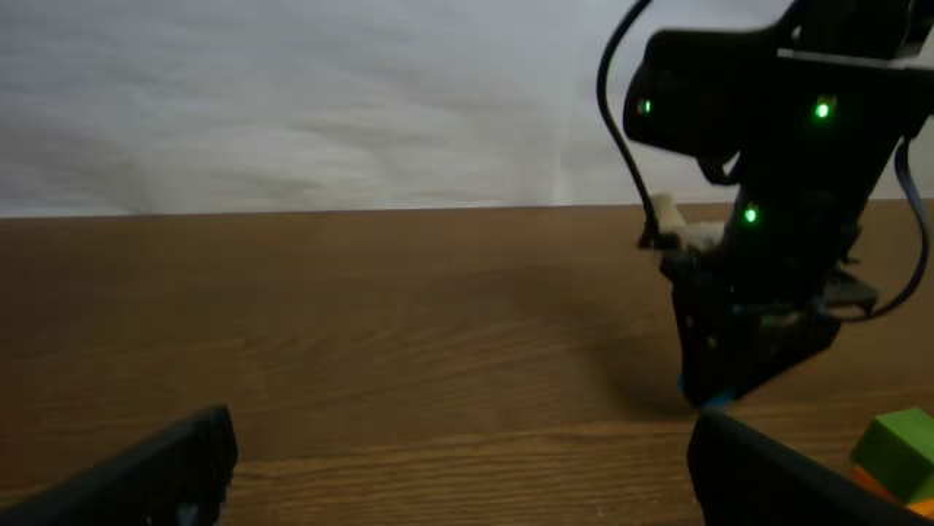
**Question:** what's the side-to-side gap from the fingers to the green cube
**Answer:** right 19.6 centimetres

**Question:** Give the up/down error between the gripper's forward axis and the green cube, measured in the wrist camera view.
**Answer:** down 10.1 centimetres

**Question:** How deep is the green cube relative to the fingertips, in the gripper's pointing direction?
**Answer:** 9.7 centimetres

